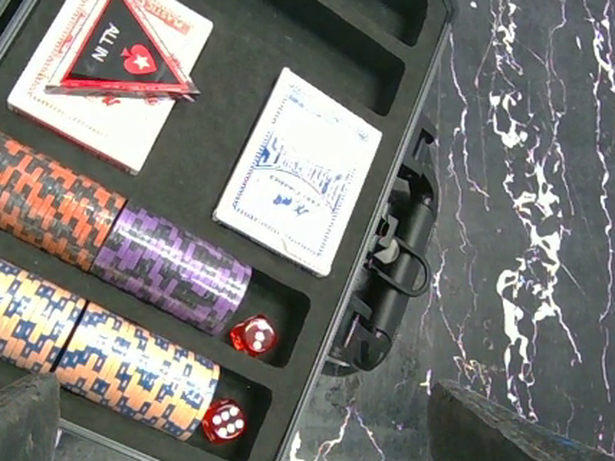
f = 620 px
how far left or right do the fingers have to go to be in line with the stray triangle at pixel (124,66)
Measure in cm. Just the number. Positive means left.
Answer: 5.6
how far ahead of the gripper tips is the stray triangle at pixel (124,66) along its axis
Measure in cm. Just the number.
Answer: 19.2
